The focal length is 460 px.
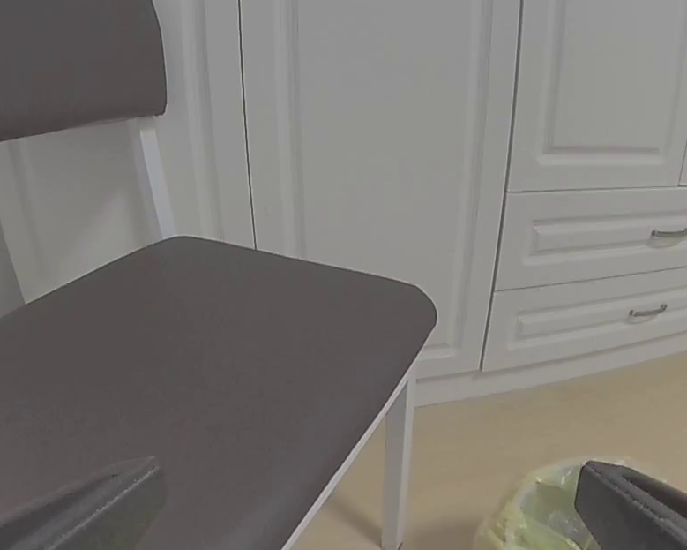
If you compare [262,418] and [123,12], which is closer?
[262,418]

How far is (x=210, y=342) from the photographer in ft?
1.204

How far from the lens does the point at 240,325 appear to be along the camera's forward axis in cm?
39.1

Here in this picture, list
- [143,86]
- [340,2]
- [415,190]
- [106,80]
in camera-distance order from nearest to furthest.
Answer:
1. [106,80]
2. [143,86]
3. [340,2]
4. [415,190]

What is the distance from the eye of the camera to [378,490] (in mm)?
735

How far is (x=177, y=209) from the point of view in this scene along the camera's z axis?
64.3 cm

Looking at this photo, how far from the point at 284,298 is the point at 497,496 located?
0.542 metres

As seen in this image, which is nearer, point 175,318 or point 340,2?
point 175,318

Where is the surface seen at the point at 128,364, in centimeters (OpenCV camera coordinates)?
(-16.9, 7.1, 34.1)

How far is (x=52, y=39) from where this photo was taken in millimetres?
387

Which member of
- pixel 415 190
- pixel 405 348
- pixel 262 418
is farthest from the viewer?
pixel 415 190

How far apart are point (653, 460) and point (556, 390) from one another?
0.255 m

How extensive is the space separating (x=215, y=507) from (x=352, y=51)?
0.556m

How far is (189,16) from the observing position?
52.6 centimetres

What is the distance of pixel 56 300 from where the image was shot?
0.428 metres

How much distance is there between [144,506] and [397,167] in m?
0.623

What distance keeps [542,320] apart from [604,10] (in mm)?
569

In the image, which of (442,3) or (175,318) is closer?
(175,318)

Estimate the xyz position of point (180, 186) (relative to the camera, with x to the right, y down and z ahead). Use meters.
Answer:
(-0.235, -0.124, 0.629)

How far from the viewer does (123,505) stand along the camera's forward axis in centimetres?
8.3

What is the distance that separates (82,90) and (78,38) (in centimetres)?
5.7

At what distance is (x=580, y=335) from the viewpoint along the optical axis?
88.0 cm

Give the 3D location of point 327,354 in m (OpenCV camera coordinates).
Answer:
(-0.013, 0.062, 0.354)
